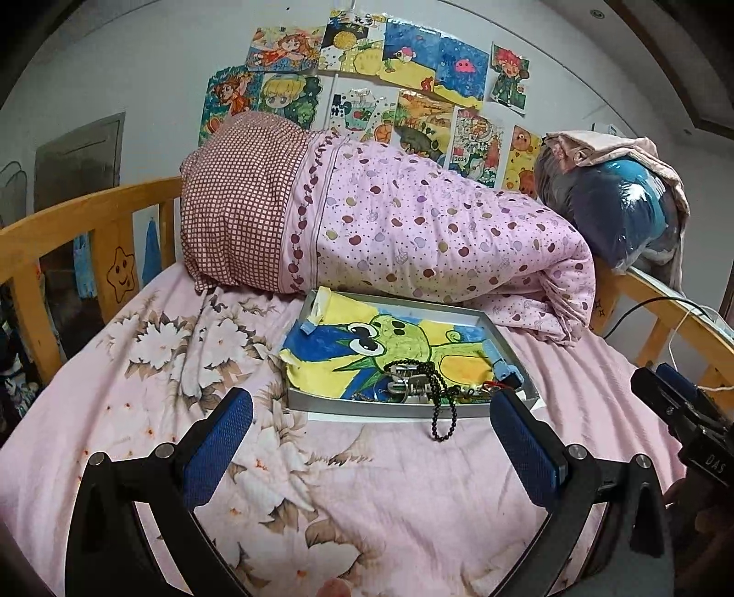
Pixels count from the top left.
Query: Guess how far pixel (261, 487) is from the lens. Report lengths in centimeters.
Result: approx. 19.6 cm
Query: distance from camera to pixel (172, 250)? Report lengths in centimeters.
Result: approx. 54.9 cm
Query: ok so pixel (360, 294) and pixel (570, 127), which one is further away from the camera in this shot
Result: pixel (570, 127)
Query: Judging from the image, how far is pixel (427, 216) from pixel (385, 343)? Report lengths in centimeters.
Result: approx. 23.3 cm
Query: Which is closest to the camera between pixel (385, 343) and pixel (315, 453)?
Result: pixel (315, 453)
Query: What's the distance from my viewpoint to pixel (427, 216)? Report lengths in centimeters.
Result: approx. 47.4 cm
